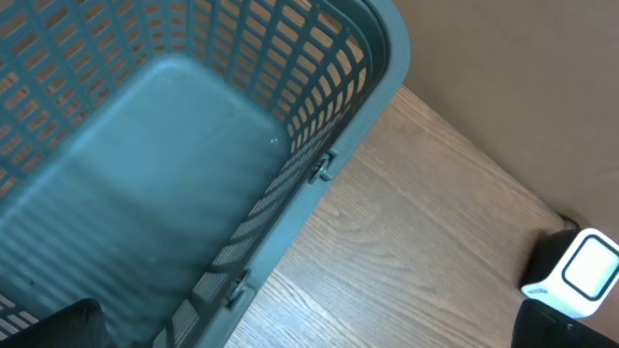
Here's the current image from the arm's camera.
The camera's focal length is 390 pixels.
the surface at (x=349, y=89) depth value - 40 cm
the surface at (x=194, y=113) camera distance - 53 cm
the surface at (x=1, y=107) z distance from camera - 35 cm
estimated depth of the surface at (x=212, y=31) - 47 cm
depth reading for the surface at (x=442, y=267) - 59 cm
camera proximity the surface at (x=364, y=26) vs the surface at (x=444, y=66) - the surface at (x=364, y=26)
